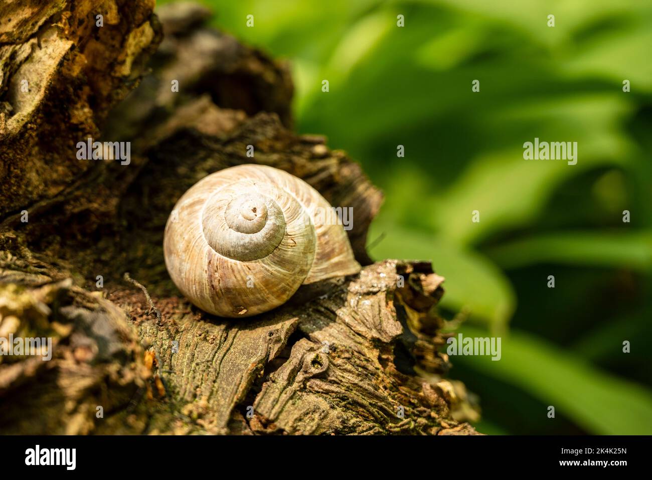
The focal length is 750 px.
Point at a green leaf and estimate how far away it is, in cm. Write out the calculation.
Location: (457, 272)
Endpoints: (373, 222), (513, 311)
Size in pixels = √((513 - 373)² + (311 - 222)²) = 166 px
True size ≈ 4.7 cm
Distance from the camera = focal length · true size / size in pixels = 750 · 4.7 / 166 = 21.2 cm
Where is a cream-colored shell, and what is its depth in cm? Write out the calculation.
Location: (253, 241)
Endpoints: (163, 249), (345, 233)
Size in pixels = √((345 - 163)² + (249 - 233)²) = 183 px
True size ≈ 3.9 cm
Distance from the camera = focal length · true size / size in pixels = 750 · 3.9 / 183 = 16.0 cm
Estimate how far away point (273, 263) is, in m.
0.159
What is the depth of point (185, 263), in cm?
16.0
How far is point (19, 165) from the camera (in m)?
0.163
